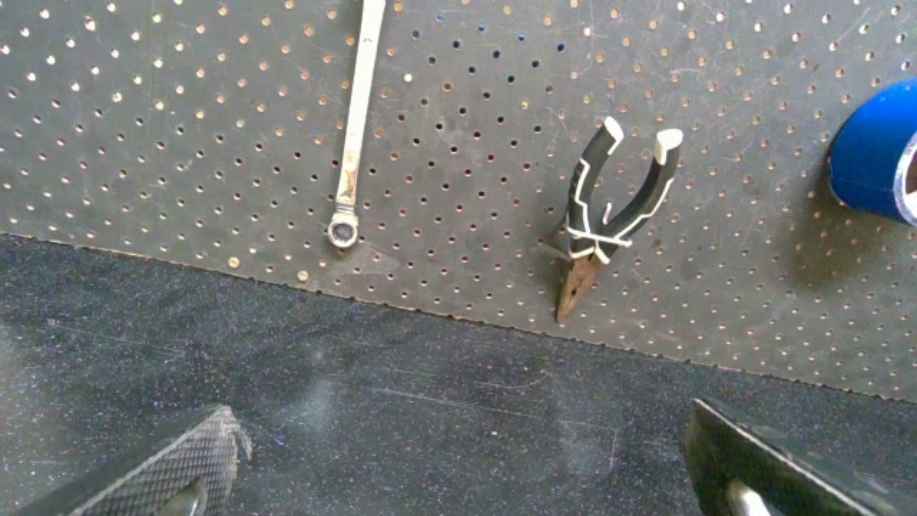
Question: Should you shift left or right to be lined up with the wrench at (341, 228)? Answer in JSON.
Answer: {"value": "left"}

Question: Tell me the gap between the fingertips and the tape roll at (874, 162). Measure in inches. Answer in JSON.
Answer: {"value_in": 13.2}

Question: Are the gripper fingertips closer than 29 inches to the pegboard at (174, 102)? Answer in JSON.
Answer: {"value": true}

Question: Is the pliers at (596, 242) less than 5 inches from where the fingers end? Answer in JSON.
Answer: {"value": false}

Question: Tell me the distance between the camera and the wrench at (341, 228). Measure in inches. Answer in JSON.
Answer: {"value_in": 13.5}

